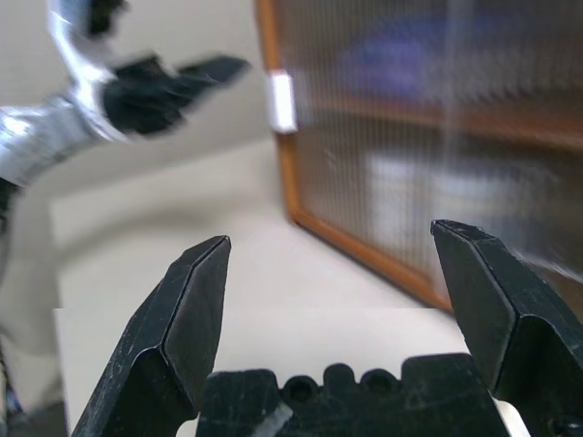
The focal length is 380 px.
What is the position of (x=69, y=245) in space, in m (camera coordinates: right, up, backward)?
(-0.256, -0.031, -0.429)

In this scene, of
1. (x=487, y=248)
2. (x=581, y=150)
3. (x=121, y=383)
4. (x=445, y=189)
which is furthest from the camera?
(x=445, y=189)

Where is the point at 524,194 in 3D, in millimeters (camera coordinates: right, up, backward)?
(135, 14, -219)

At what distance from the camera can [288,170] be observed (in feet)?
1.392

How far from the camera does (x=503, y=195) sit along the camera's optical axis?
229 millimetres

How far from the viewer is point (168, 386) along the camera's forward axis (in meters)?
0.068

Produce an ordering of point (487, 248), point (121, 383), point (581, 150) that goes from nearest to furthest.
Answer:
point (121, 383) → point (487, 248) → point (581, 150)

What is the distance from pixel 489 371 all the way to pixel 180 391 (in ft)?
0.195

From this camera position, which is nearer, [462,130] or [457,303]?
[457,303]

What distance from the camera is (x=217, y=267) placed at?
0.097 m

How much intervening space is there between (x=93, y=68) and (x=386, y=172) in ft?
0.882

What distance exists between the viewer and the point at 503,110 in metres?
0.217

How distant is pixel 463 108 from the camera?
0.774 ft

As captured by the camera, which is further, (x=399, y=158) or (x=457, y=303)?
(x=399, y=158)

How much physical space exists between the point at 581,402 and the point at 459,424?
0.021 metres

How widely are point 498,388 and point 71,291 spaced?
0.380 meters

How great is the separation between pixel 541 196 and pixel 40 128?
0.403m

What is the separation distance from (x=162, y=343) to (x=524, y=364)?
0.065 metres

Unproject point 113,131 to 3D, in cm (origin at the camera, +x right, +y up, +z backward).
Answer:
(-16.2, 8.0, -34.0)

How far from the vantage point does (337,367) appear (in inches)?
2.61

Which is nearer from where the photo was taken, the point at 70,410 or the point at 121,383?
the point at 121,383

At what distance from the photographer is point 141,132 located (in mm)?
347

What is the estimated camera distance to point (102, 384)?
0.061 m
